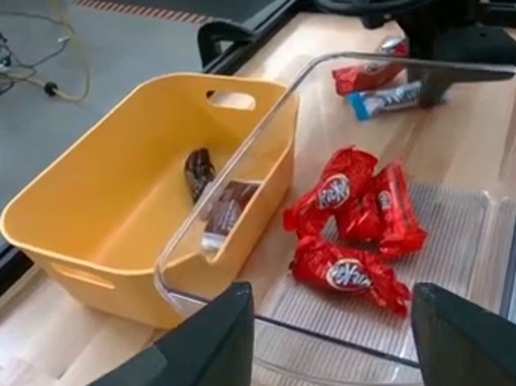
Operator: In the camera image, which side of the yellow basket at x=94, y=220 is the gripper on: left or right?
Robot: right
Operator: in this photo, which way does the yellow basket at x=94, y=220 have to slide to end up at the red candy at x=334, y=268: right or left?
Robot: right
